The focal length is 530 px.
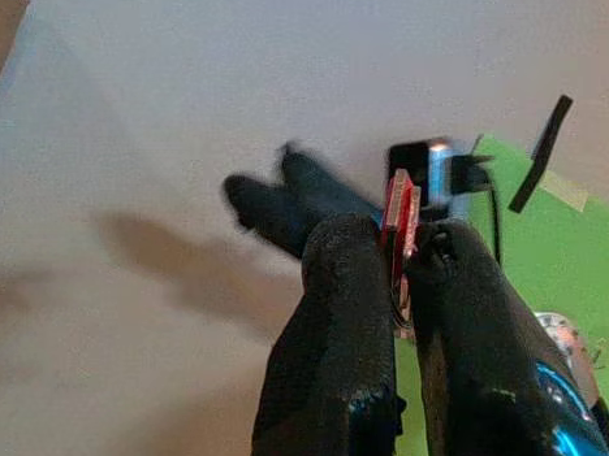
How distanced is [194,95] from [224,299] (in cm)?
18.4

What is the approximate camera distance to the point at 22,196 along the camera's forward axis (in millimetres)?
425

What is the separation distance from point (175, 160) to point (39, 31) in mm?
134

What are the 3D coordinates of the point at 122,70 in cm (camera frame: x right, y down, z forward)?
(-14.2, -12.4, 42.0)

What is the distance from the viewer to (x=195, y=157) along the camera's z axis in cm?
45.3

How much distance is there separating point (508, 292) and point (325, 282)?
0.083ft

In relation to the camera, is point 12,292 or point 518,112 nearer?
point 12,292

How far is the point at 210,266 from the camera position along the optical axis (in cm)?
48.2

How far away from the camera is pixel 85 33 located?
0.404 m

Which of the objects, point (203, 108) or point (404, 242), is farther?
point (203, 108)

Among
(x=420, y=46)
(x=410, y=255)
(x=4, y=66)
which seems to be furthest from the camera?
(x=420, y=46)

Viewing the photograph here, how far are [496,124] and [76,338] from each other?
444mm

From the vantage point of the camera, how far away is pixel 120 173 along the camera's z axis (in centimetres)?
44.0

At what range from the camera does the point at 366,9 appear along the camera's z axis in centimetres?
46.2

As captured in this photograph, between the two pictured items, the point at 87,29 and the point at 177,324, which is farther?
the point at 177,324

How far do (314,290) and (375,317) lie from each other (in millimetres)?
12

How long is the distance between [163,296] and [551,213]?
1.363 feet

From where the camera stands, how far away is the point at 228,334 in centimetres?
50.4

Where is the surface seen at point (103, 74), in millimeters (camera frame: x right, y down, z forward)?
(-155, -119, 417)

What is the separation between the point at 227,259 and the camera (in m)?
0.484

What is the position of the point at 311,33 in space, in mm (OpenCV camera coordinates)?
(6, -171, 453)

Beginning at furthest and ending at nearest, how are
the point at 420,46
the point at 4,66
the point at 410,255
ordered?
the point at 420,46, the point at 4,66, the point at 410,255

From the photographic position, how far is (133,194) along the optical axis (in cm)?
44.8
